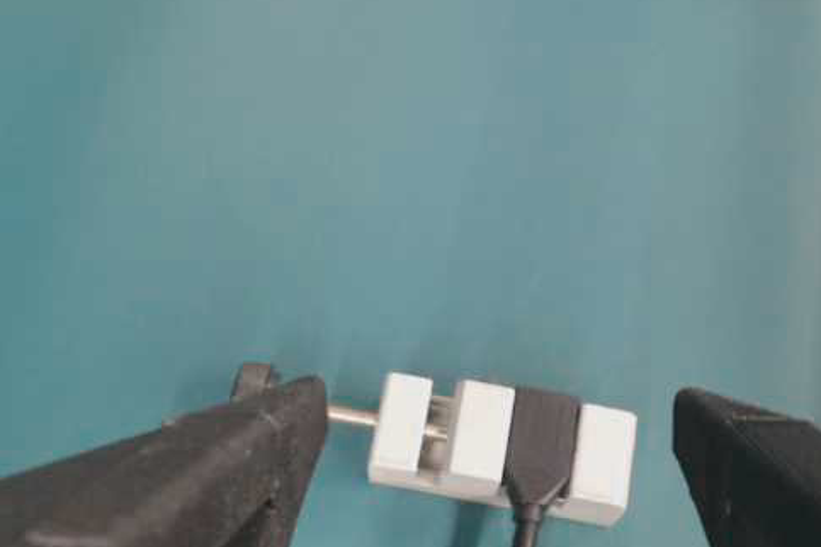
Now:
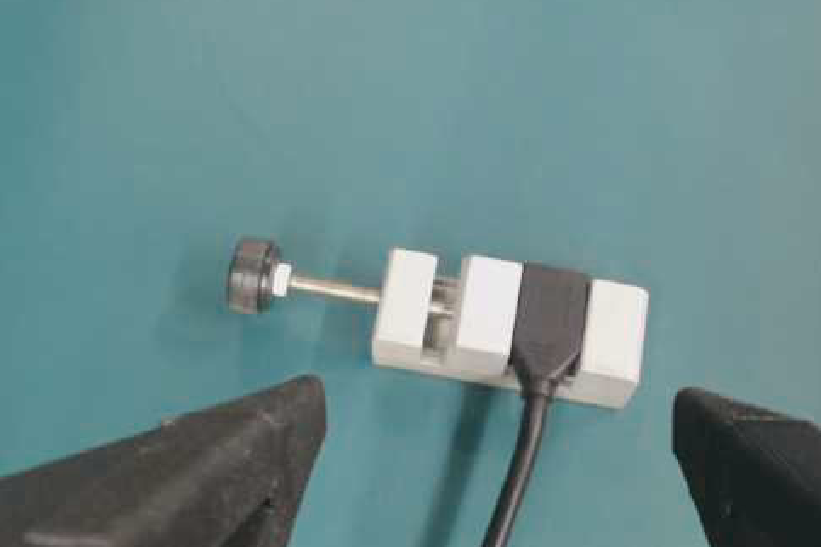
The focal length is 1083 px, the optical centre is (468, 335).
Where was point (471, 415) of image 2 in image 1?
[464, 540]
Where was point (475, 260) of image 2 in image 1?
[469, 384]
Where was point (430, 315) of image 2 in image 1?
[425, 438]
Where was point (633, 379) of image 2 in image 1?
[620, 504]
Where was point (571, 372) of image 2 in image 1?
[562, 495]
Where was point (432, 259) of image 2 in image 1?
[427, 382]
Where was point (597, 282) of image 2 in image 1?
[587, 406]
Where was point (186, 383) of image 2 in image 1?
hidden
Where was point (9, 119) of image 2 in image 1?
[19, 241]
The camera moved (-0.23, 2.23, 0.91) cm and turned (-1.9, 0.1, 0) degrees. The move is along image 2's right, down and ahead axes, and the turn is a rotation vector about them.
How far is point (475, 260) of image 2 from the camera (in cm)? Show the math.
In image 1: (469, 384)
Lens distortion: small
Corrected for the turn = (469, 384) rotated by (1.9, -0.1, 0) degrees = (467, 348)
Shift in y = 348 - 260 = 88 px
Pixels from centre = 348 - 335 = 13 px
Depth = (focal length * move down - pixels from centre * move ahead) / shift = (1083 * 2.23 - 13 * 0.91) / 88 = (2415.09 - 11.83) / 88 = 2403.26 / 88 = 27.3 cm
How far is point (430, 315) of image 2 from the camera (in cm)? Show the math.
In image 1: (425, 438)
Lens distortion: small
Corrected for the turn = (425, 438) rotated by (1.9, -0.1, 0) degrees = (423, 402)
Shift in y = 402 - 315 = 87 px
Pixels from centre = 402 - 335 = 67 px
Depth = (focal length * move down - pixels from centre * move ahead) / shift = (1083 * 2.23 - 67 * 0.91) / 87 = (2415.09 - 60.97) / 87 = 2354.12 / 87 = 27.1 cm
